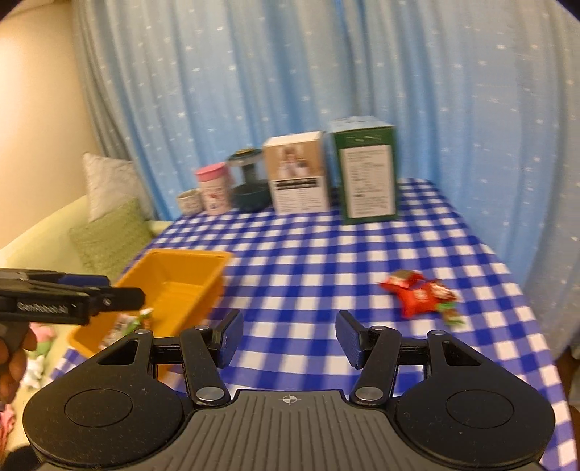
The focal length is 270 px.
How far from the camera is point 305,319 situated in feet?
1.255

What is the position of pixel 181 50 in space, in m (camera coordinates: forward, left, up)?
(0.820, 0.442, 0.819)

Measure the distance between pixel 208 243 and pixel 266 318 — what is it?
1.012ft

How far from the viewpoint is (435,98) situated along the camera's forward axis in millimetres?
620

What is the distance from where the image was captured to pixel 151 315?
17.60 inches

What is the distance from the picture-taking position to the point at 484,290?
0.338 m

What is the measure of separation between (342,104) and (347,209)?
0.362 metres

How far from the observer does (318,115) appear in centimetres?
72.3

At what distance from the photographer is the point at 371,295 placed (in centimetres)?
39.6

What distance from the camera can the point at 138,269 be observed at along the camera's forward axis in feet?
1.571

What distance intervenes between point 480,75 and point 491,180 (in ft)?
1.089

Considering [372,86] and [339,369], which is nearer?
[339,369]

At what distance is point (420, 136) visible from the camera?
0.711 metres

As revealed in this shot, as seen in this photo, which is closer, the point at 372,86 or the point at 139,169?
the point at 372,86

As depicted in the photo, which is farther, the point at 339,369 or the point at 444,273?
the point at 444,273

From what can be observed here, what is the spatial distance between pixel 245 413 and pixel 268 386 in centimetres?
28.0

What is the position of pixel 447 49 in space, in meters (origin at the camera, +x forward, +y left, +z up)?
(0.503, -0.445, 0.567)
